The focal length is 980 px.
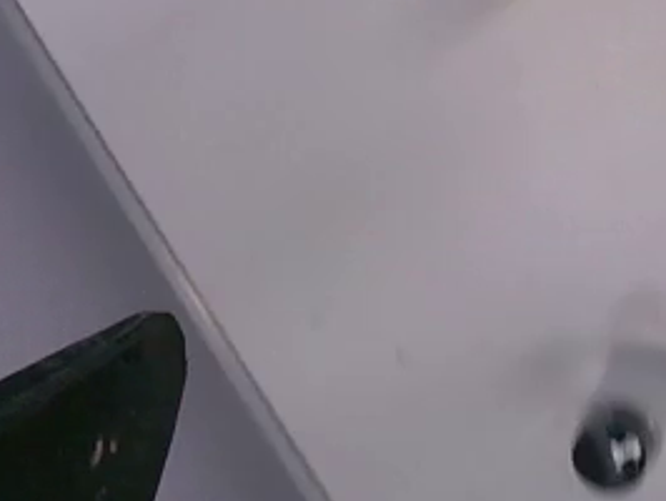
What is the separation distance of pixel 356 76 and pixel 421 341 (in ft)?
0.44

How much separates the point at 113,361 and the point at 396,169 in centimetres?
35.2

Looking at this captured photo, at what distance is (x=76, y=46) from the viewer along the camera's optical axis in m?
0.54

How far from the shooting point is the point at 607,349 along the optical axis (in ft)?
1.46

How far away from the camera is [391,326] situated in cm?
49.4

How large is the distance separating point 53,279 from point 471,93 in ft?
0.81

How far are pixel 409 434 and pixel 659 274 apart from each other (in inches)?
6.11

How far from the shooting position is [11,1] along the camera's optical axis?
21.90 inches

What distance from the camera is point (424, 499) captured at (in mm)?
507

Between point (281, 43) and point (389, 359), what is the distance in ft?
0.54

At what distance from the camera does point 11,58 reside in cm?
57.4

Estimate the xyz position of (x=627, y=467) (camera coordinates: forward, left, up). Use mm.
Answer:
(362, -112, -83)

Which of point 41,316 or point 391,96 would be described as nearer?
point 391,96

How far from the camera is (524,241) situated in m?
0.45

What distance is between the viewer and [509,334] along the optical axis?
1.530 feet

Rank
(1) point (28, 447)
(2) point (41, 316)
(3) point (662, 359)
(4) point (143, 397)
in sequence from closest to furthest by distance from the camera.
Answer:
(1) point (28, 447), (4) point (143, 397), (3) point (662, 359), (2) point (41, 316)

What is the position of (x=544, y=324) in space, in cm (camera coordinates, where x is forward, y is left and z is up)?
(45.8, -10.1, -3.5)

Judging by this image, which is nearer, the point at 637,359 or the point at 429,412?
the point at 637,359

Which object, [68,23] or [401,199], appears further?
[68,23]

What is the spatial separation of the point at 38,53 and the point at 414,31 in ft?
0.71

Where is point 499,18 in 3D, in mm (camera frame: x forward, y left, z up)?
(437, -76, 105)

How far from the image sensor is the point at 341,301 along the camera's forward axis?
19.82 inches

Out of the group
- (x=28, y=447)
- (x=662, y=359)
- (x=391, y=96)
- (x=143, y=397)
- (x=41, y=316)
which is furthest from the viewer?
(x=41, y=316)
